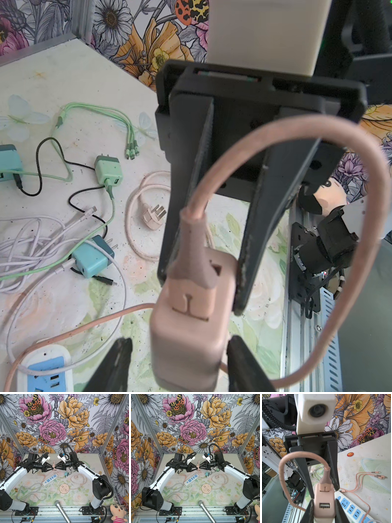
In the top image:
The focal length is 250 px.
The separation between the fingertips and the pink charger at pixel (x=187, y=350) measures 1.8 cm.
